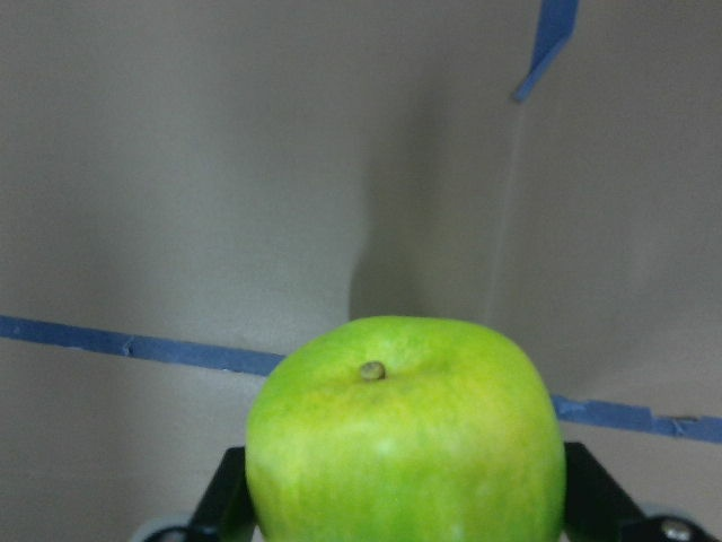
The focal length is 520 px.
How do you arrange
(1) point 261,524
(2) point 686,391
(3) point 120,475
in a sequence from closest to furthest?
(1) point 261,524 → (2) point 686,391 → (3) point 120,475

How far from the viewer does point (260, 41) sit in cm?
15.9

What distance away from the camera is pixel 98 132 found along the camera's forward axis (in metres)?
0.18

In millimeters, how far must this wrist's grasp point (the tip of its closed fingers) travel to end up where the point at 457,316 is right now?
50

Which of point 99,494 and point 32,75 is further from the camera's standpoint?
point 99,494

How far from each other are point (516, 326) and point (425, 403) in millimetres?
57

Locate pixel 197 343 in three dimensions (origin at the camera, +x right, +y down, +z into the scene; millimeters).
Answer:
(-64, 29, 196)

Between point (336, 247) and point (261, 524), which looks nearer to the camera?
point (261, 524)

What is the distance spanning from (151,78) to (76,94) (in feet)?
0.09

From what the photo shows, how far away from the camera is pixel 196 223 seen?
18.1cm

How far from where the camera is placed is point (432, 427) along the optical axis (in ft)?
0.41

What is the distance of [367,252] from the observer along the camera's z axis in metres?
0.17

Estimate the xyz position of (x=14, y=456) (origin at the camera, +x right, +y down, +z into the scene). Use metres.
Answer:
(-0.157, 0.084, 0.230)

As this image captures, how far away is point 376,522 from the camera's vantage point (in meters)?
0.12

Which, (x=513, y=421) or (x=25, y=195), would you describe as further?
(x=25, y=195)

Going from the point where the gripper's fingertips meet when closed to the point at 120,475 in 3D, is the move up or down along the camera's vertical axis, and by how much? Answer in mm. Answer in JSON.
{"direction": "down", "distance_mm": 29}

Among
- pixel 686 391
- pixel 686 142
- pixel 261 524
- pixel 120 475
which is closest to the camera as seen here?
pixel 261 524

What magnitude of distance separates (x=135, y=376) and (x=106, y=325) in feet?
0.07

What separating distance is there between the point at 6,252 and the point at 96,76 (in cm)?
8.0

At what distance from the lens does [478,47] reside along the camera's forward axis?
0.492ft

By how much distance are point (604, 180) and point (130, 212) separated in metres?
0.16

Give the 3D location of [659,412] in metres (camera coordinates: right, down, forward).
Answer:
(0.098, 0.049, 0.175)

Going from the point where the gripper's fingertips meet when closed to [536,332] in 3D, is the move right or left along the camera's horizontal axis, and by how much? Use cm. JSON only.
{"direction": "right", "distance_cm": 4.5}

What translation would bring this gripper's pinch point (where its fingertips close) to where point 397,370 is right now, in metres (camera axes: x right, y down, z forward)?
(-0.003, -0.031, -0.015)

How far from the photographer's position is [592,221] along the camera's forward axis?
16.0 cm

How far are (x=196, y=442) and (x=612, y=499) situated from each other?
15.7 centimetres

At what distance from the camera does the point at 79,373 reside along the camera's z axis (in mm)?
209
